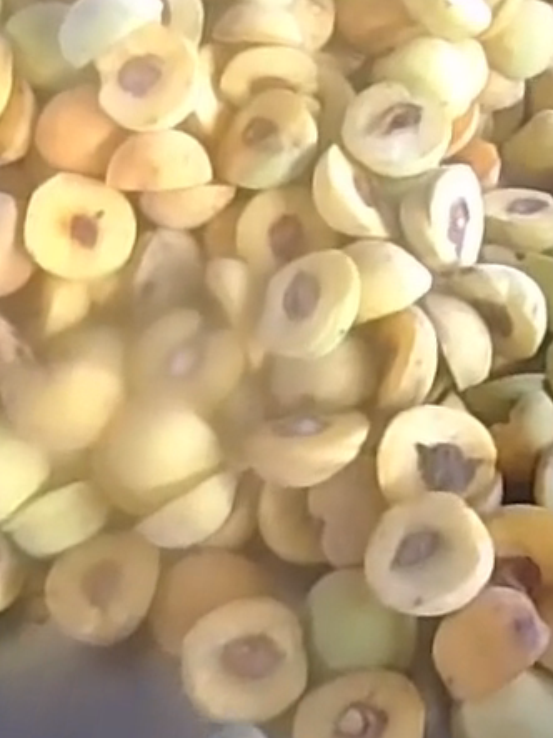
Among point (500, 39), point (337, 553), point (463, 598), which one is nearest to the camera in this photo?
point (463, 598)

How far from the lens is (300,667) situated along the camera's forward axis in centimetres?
53.9

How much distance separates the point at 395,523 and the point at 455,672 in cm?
7.5

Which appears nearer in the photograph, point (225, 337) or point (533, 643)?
point (533, 643)

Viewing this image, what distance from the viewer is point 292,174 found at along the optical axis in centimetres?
62.5

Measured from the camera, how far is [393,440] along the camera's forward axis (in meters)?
0.552

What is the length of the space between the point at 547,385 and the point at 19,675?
0.333m

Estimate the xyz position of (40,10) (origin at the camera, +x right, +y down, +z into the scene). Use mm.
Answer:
(-140, -213, 632)

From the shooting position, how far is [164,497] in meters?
0.578

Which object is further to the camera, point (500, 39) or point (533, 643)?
point (500, 39)

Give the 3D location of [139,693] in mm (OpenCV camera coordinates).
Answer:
(-72, 171, 595)

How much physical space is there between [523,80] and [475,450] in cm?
30.4

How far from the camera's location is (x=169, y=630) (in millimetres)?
585

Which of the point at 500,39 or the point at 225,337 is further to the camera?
the point at 500,39

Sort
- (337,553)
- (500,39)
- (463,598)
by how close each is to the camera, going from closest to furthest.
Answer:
(463,598)
(337,553)
(500,39)

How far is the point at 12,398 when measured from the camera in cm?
58.5

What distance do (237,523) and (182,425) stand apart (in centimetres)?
6.4

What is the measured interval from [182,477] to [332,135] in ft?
0.741

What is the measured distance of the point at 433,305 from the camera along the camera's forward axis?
59.5 cm

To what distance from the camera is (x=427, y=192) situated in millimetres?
601

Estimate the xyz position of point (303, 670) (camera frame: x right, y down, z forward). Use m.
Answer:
(0.014, 0.146, 0.540)

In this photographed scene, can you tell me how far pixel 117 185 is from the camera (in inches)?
24.05

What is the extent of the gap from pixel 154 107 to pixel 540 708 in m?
0.368
